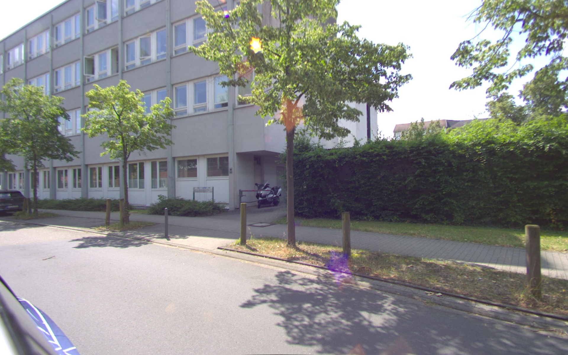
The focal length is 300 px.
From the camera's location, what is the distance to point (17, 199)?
16812mm

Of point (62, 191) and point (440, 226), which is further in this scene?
point (62, 191)

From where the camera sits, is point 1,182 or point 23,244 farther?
point 1,182

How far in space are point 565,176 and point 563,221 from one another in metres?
1.19

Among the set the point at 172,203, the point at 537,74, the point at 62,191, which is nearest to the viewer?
the point at 537,74

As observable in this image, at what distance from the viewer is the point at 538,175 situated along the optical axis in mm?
8347

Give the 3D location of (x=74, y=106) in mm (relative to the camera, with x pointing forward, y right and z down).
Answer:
(22764, -15809, -5219)

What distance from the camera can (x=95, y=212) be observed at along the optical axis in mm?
17353

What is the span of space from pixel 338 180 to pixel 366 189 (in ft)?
3.43

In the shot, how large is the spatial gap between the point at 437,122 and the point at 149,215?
55320 mm

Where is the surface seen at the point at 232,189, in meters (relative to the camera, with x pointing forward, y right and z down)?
(15.26, -2.41, 0.65)

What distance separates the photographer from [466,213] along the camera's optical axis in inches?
353

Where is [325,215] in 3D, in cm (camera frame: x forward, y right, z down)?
(1124, 176, 143)

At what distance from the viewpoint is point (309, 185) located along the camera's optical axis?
11382mm

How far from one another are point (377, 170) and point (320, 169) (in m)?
1.99

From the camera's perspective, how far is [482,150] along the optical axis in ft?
27.8

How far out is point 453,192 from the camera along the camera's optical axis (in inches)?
362

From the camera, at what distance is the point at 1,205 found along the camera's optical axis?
16.2 metres

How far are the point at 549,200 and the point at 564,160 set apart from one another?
114 cm

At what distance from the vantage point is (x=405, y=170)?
11.1 m

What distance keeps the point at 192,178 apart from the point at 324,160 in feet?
29.7

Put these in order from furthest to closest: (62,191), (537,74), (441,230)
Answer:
(62,191)
(441,230)
(537,74)

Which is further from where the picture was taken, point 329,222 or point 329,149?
point 329,149
